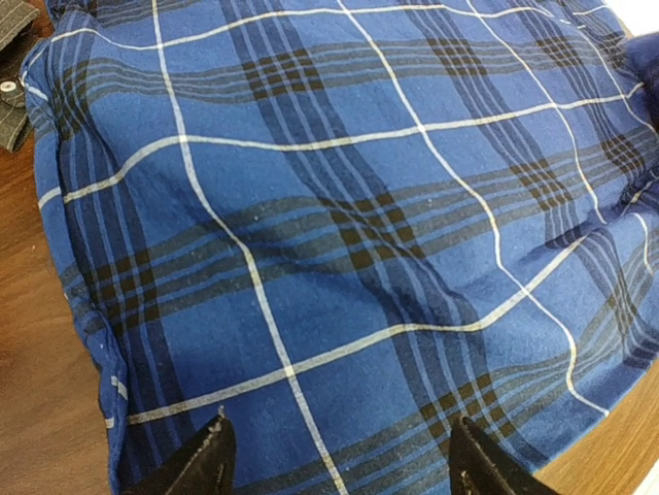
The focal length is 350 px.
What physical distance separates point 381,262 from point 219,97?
118 millimetres

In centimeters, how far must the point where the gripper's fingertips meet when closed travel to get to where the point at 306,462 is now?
3.6

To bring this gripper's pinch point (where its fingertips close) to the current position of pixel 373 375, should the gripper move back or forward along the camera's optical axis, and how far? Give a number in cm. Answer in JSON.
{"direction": "forward", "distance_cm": 3.7}

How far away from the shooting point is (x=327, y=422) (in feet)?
0.401

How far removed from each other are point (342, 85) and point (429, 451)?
185 millimetres

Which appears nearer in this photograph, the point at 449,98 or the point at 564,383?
the point at 564,383

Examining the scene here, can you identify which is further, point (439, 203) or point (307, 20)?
point (307, 20)

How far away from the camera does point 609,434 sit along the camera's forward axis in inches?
6.43

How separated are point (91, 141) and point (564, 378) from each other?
0.855 ft

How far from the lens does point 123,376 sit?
0.109 meters

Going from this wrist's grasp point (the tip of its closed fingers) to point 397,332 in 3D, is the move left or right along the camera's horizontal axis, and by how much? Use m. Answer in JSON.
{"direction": "right", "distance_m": 0.023}

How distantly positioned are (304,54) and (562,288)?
0.189 meters

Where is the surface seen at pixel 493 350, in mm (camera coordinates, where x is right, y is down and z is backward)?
(66, 39, -134)

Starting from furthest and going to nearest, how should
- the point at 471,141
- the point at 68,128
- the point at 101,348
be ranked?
the point at 471,141
the point at 68,128
the point at 101,348

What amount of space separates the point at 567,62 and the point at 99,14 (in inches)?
14.69

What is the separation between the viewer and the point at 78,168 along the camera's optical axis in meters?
0.130

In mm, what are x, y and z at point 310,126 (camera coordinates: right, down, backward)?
(-14, -65, -163)

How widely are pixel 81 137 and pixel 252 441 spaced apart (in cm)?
16.1

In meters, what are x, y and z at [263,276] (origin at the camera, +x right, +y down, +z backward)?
(-0.030, 0.008, -0.135)

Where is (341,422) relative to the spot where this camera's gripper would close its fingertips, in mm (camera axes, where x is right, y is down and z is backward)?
(0, 10, -30)

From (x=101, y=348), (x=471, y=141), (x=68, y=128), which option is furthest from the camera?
(x=471, y=141)

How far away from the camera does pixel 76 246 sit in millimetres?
124

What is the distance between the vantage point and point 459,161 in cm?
17.0

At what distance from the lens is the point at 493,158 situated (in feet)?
0.581

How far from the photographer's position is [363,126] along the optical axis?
168mm

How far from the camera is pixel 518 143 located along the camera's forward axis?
186 millimetres
